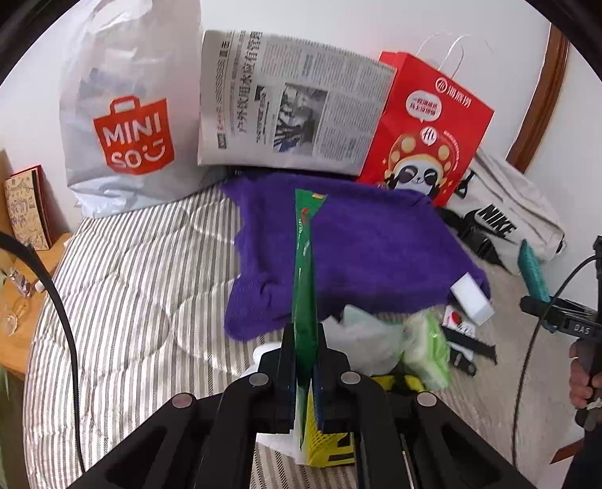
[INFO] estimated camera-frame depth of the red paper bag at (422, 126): 14 inches
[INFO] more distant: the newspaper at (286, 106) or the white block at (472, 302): The newspaper
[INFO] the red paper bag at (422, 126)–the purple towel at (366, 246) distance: 9 inches
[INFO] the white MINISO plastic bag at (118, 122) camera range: 7 inches
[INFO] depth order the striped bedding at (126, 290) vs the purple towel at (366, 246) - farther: The purple towel
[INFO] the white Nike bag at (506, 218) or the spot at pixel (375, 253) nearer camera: The spot at pixel (375, 253)
